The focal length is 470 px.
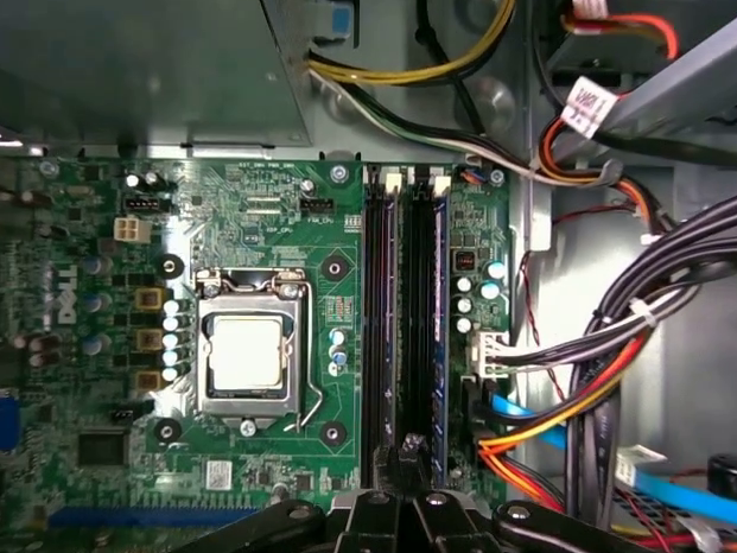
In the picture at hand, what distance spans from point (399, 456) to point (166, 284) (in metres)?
0.133

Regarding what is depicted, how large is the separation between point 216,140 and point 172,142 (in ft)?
0.076

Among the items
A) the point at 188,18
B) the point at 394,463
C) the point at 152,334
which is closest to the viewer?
the point at 188,18

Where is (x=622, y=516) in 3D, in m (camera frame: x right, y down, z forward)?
(0.095, 0.090, 0.172)

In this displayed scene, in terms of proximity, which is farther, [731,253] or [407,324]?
[407,324]

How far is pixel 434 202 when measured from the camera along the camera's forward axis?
204 mm

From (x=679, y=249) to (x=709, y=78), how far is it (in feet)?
0.213

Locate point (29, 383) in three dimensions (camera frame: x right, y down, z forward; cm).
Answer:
(-15.5, 4.9, 21.2)

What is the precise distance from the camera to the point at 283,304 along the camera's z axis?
21.1 cm

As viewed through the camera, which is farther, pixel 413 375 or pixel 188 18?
pixel 413 375

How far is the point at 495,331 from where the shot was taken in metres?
0.215

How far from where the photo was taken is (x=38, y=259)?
214 mm

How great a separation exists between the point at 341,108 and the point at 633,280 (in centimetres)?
15.0

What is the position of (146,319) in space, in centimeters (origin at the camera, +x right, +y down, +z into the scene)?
(-10.1, 2.0, 21.2)

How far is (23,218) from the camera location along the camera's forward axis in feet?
0.699

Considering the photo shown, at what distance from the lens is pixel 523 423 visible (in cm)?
17.4

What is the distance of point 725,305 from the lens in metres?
0.238

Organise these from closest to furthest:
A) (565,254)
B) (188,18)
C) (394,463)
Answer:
1. (188,18)
2. (394,463)
3. (565,254)

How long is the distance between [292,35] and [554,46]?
127 mm

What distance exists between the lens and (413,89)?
230 mm

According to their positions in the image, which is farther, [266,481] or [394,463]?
[266,481]

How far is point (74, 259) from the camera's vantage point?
0.704 ft

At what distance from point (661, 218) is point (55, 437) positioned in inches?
10.97
